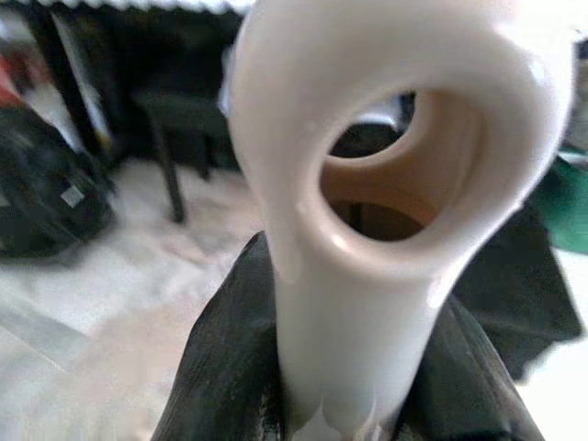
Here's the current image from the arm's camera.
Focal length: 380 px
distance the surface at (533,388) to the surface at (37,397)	1105 mm.
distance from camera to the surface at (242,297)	67 mm.
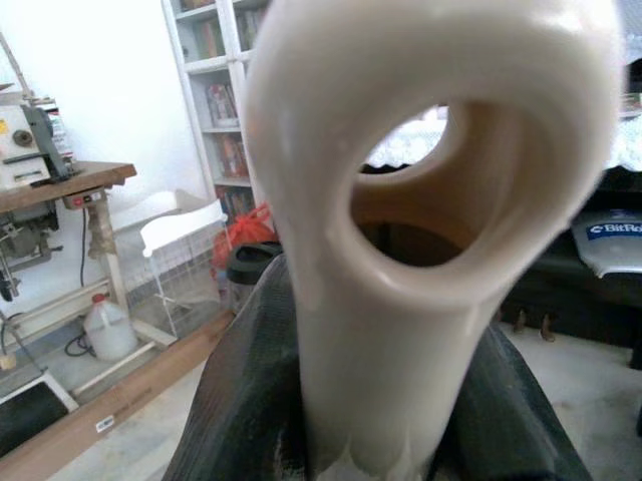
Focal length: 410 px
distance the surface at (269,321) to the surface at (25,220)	1300 mm.
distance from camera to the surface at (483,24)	46 mm.
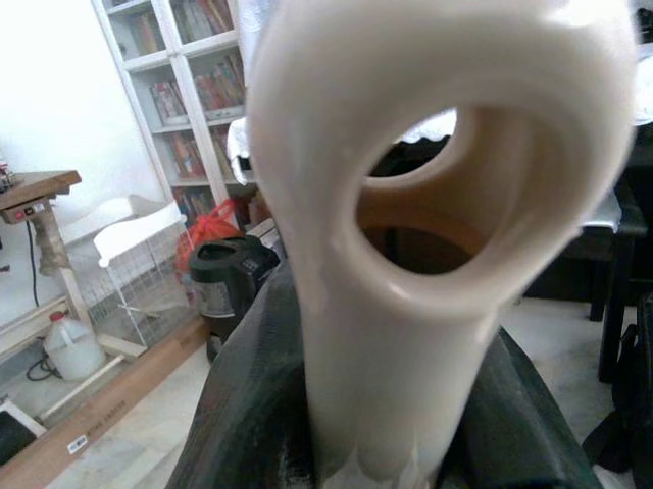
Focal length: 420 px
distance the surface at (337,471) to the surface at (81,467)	1277 mm.
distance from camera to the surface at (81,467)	1029 mm.
